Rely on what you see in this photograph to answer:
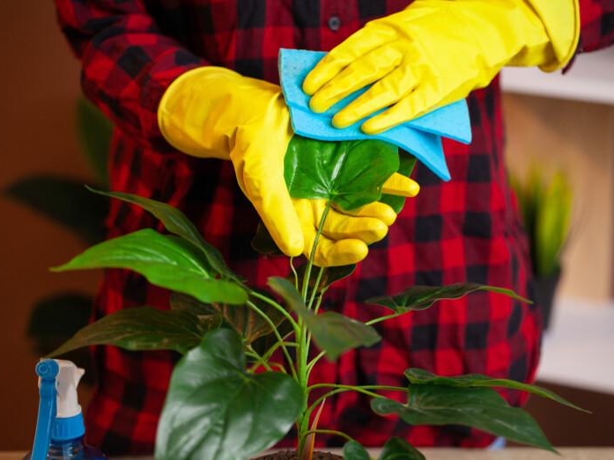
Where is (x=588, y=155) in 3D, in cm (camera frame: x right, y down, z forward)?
(59, -16, 170)

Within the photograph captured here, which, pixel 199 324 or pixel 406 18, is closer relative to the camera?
pixel 199 324

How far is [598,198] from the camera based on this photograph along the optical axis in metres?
1.71

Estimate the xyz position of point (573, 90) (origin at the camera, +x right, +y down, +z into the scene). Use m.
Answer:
(0.43, -0.22, 1.29)

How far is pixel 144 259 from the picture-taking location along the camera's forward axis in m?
0.47

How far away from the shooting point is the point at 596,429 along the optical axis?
1.78 metres

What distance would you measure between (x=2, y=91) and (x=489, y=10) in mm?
1192

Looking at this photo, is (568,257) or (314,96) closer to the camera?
(314,96)

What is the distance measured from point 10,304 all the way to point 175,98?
3.68 feet

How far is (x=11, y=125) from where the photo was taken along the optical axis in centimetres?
172

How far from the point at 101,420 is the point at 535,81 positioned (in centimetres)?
83

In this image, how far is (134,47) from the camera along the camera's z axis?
87cm

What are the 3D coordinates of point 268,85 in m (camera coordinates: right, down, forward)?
(-0.04, -0.14, 0.76)

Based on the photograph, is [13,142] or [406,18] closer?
[406,18]

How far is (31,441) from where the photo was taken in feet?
5.78

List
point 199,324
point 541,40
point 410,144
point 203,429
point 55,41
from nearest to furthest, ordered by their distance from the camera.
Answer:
point 203,429, point 199,324, point 410,144, point 541,40, point 55,41

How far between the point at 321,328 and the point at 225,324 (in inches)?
4.8

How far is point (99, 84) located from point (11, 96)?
2.96ft

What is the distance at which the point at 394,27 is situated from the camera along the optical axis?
2.56 ft

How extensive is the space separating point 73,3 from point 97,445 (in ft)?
1.71

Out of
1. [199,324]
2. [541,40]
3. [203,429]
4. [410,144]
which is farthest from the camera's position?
[541,40]

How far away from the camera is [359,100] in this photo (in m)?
0.71

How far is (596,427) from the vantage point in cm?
178
